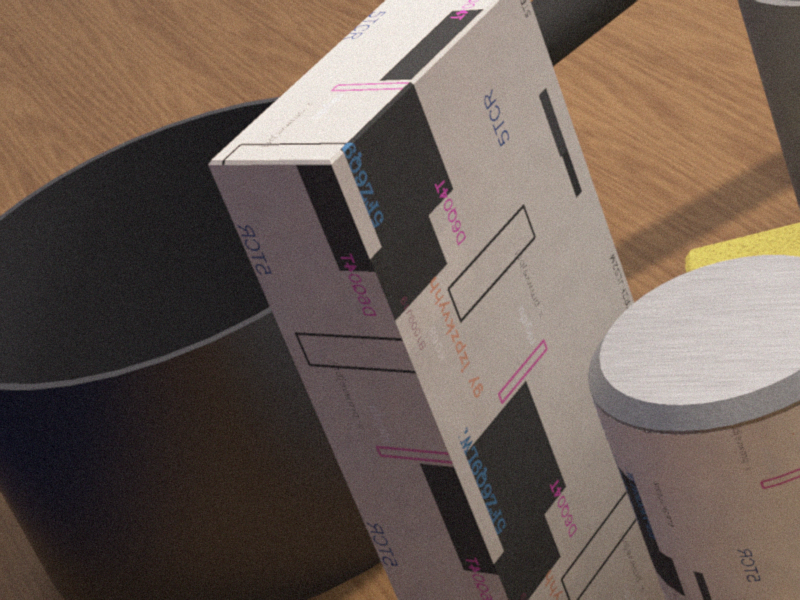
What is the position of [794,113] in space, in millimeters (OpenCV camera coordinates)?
(124, -59, 716)

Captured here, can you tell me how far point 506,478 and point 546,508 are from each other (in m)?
0.020

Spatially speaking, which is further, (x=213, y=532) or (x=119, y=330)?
(x=119, y=330)

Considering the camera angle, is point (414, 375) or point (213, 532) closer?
point (414, 375)

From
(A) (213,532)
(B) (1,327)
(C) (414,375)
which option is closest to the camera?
(C) (414,375)

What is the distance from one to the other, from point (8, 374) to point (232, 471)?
13.8 centimetres

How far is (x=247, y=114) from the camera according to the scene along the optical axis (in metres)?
0.787

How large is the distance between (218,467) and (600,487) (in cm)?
12.7

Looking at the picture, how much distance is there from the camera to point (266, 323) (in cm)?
64.9

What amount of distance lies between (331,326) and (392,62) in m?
0.064

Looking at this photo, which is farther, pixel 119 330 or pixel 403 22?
pixel 119 330

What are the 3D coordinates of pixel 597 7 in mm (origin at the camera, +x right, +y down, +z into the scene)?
(65, -96, 744)

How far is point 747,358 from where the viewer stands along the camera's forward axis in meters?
0.493

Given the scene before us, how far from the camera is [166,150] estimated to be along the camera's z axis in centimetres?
79.5

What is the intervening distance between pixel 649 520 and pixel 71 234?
336 millimetres

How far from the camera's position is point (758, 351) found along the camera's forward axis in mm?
494

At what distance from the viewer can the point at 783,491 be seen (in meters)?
0.489

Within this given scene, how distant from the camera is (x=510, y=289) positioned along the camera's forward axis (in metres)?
0.558

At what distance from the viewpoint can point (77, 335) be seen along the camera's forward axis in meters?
0.800

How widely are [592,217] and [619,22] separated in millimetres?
407

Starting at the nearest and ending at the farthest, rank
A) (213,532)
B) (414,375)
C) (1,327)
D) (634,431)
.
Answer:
(634,431), (414,375), (213,532), (1,327)

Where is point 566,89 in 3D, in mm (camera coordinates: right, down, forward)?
(69, -87, 938)

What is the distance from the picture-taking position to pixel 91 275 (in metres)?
0.800
